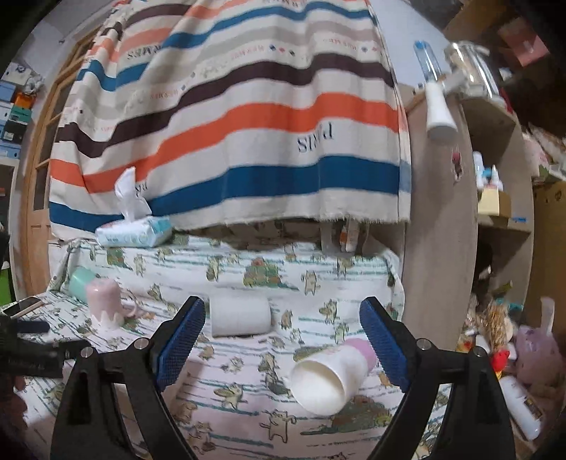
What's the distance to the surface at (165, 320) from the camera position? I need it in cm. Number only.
40.5

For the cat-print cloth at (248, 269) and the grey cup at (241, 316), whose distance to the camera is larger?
cat-print cloth

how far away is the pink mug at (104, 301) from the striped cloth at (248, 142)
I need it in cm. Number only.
42.6

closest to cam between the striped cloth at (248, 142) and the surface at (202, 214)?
striped cloth at (248, 142)

